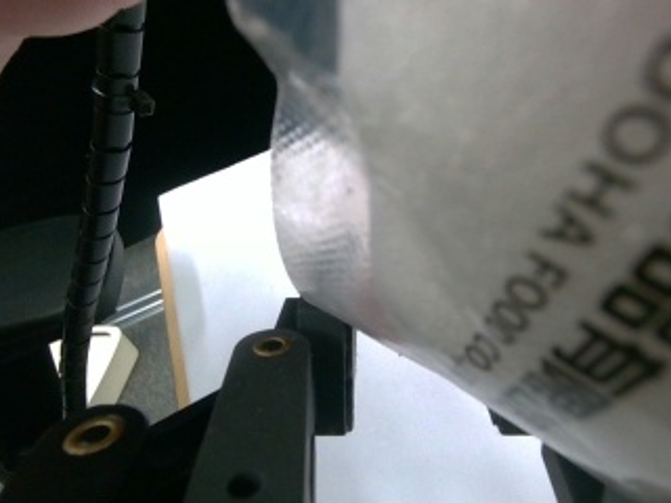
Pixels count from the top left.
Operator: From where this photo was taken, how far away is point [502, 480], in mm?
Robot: 185 mm or so.
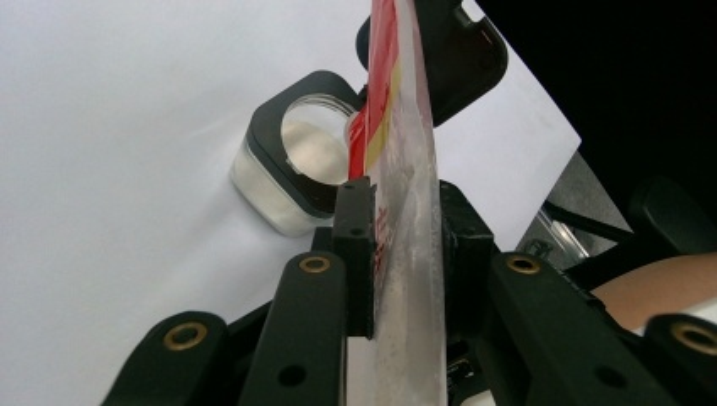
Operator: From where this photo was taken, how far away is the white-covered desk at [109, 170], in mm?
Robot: 230 mm or so.
